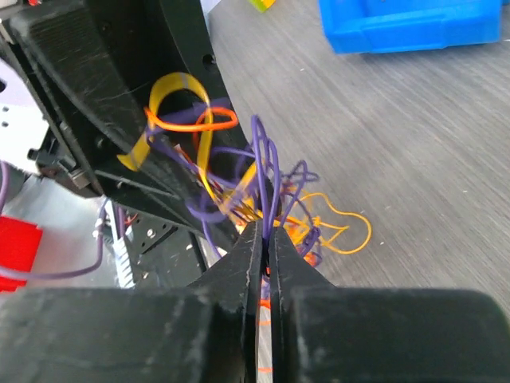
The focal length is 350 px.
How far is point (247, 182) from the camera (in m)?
0.16
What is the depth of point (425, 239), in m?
0.28
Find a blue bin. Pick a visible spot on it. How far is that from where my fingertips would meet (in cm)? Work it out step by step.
Where the fingertips would meet: at (265, 231), depth ≈ 14.9 cm
Blue bin: at (368, 25), depth ≈ 32.2 cm
Ahead = object depth − fingertip depth = 32.2 − 14.9 = 17.3 cm
Right of the fingertips ≈ 9.3 cm
Down from the fingertips ≈ -17.3 cm
Distance = √(ahead² + right² + down²) = √(17.3² + 9.3² + (-17.3)²) = 26.2 cm
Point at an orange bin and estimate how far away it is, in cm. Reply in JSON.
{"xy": [18, 234], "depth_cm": 58.5}
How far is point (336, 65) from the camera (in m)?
0.40
